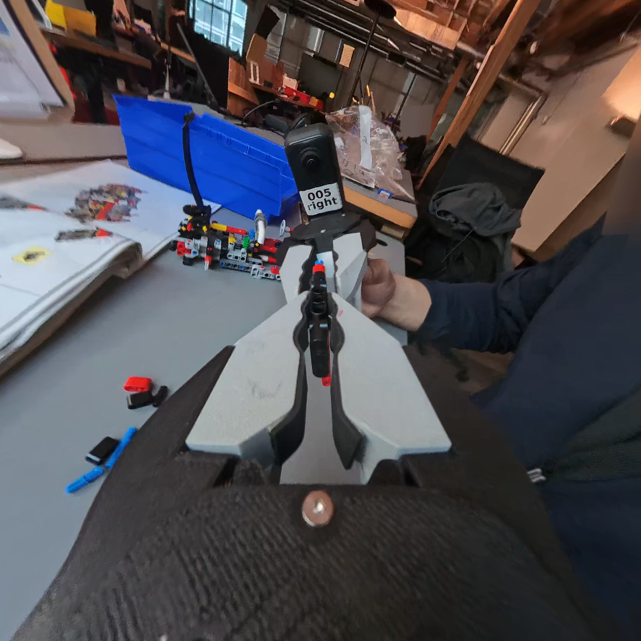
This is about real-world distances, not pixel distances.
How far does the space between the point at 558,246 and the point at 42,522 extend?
19.621 feet

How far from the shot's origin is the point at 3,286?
0.197 metres

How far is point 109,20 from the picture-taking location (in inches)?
123.11

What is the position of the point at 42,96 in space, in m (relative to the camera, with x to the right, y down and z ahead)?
(-0.374, -0.301, 0.362)

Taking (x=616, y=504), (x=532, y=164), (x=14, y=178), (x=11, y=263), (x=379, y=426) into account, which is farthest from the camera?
(x=532, y=164)

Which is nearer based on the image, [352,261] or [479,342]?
[352,261]

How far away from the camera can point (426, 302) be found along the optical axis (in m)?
0.369

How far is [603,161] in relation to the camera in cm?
387.7

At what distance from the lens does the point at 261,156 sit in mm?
607

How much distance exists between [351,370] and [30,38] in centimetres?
61.8

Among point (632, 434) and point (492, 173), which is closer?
point (632, 434)

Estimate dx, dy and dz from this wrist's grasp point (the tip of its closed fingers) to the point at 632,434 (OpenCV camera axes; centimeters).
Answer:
(21.0, 9.1, 2.8)

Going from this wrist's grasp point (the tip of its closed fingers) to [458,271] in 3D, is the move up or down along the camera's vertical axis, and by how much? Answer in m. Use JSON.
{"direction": "up", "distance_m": 0.168}

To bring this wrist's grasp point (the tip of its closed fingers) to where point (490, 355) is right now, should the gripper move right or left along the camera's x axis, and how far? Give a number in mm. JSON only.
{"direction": "right", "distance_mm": 1159}

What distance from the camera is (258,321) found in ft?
0.976

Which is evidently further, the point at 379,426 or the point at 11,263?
the point at 11,263

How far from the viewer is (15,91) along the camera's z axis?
33.3 centimetres

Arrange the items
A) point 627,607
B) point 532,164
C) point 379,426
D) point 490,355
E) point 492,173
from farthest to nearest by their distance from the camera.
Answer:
point 532,164 → point 490,355 → point 492,173 → point 627,607 → point 379,426

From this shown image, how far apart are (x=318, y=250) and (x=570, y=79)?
685.8cm

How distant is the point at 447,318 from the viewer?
1.241ft

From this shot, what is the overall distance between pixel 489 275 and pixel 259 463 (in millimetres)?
1213

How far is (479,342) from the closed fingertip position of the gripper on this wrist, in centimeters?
35.1

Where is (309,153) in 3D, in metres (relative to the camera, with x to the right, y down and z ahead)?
(-0.010, -0.150, 0.241)

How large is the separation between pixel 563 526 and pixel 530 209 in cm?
559.0

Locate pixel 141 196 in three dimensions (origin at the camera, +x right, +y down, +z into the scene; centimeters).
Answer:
(-27.7, -19.1, 41.5)

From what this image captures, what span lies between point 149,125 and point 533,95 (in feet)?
23.391

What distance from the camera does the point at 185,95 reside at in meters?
2.853
